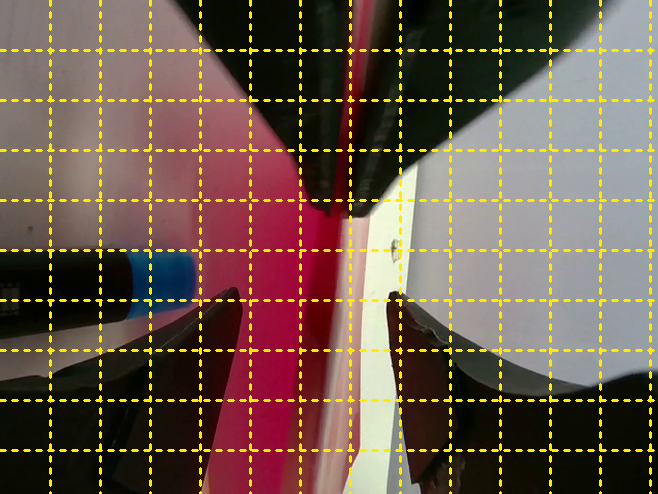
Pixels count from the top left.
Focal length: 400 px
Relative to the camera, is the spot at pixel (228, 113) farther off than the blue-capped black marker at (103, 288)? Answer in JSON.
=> {"estimate": true}
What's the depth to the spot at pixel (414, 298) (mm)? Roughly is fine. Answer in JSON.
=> {"estimate_mm": 491}
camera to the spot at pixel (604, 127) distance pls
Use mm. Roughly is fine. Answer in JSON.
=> {"estimate_mm": 408}
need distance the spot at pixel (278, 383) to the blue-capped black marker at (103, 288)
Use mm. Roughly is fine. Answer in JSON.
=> {"estimate_mm": 147}
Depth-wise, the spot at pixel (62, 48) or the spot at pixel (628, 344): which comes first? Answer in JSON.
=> {"estimate": "spot at pixel (62, 48)"}
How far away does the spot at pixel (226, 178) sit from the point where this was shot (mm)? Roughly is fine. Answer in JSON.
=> {"estimate_mm": 208}
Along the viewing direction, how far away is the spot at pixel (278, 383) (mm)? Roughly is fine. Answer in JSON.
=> {"estimate_mm": 259}
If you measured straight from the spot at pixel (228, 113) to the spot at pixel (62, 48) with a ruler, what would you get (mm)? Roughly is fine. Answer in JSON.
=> {"estimate_mm": 82}
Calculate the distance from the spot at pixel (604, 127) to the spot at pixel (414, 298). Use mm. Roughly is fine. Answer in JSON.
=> {"estimate_mm": 269}
